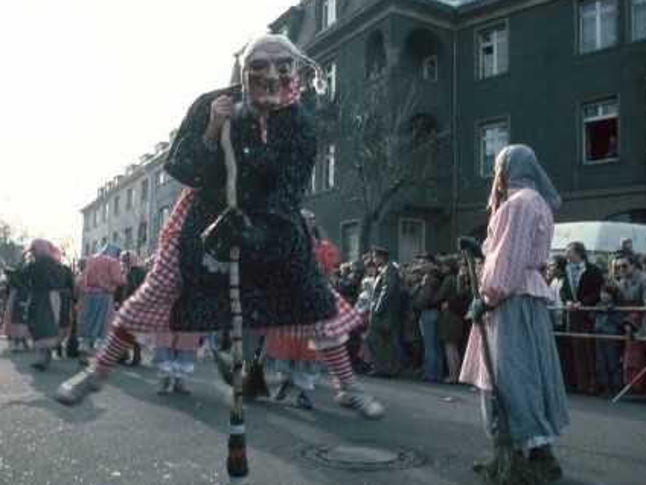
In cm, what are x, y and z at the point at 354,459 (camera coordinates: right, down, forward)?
(23, 161, 502)

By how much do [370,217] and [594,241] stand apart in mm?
8130

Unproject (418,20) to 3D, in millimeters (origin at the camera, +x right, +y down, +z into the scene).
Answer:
(3439, -8019, 24973)

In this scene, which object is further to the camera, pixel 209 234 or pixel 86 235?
pixel 86 235

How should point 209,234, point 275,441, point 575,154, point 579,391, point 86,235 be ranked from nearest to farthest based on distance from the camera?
point 209,234 → point 275,441 → point 579,391 → point 575,154 → point 86,235

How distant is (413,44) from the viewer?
26.0 metres

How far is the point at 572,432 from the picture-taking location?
637 centimetres

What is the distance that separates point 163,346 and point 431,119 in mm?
19248

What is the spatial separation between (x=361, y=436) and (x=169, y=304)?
349 centimetres

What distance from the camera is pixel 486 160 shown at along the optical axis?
24.6 m

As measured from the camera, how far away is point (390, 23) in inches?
962

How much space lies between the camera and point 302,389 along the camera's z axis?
24.3 feet

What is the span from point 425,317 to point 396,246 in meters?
13.6

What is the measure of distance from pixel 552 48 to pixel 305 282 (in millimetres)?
22442

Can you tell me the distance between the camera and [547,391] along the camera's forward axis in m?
4.58

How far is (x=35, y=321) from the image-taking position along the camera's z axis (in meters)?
10.9

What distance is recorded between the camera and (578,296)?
993 centimetres

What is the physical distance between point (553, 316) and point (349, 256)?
54.6 feet

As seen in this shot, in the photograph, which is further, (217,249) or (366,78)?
(366,78)

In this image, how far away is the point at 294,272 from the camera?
2.93m

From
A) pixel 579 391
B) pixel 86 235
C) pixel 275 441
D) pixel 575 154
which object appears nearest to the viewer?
pixel 275 441

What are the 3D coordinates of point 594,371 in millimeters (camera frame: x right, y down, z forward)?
(3774, 1790, 9495)

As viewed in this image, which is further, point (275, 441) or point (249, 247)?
point (275, 441)
